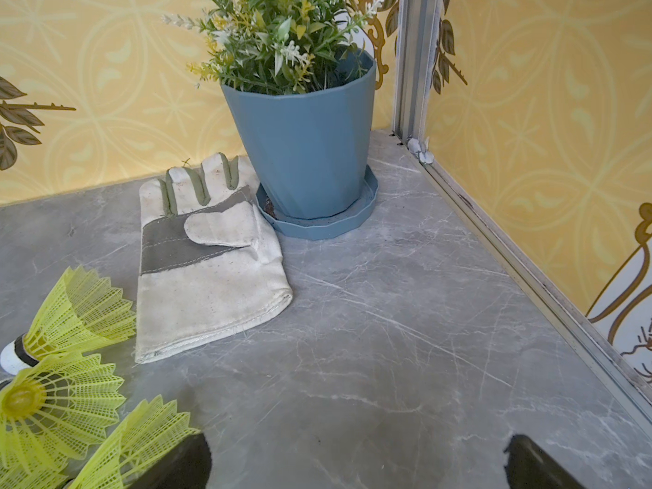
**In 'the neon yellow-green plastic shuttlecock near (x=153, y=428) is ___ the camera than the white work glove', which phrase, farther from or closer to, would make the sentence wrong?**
farther from

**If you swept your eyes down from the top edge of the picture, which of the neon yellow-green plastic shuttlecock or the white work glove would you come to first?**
the white work glove

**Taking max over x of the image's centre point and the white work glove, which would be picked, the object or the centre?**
the centre

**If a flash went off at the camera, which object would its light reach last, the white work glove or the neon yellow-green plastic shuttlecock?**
the white work glove

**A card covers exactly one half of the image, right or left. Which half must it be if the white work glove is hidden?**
left

